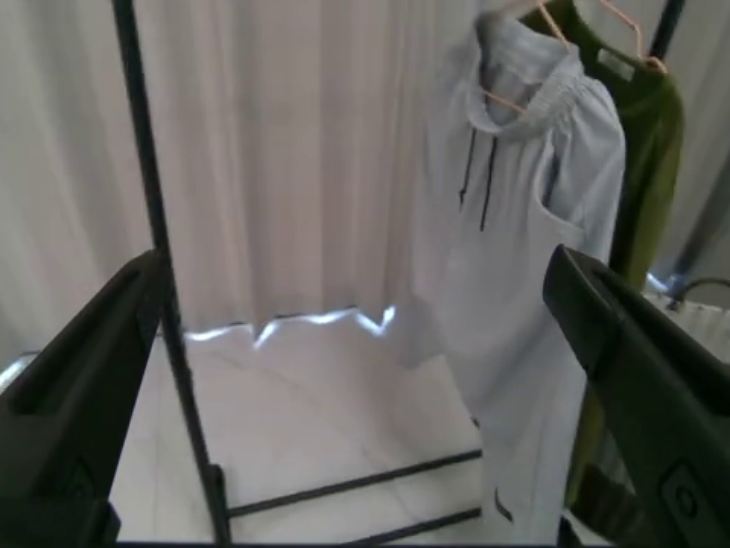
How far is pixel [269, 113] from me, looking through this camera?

4.2 feet

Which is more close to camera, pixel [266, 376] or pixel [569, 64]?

pixel [569, 64]

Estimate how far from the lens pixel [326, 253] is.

5.2 feet

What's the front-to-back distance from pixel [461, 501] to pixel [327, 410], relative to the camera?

0.6 feet

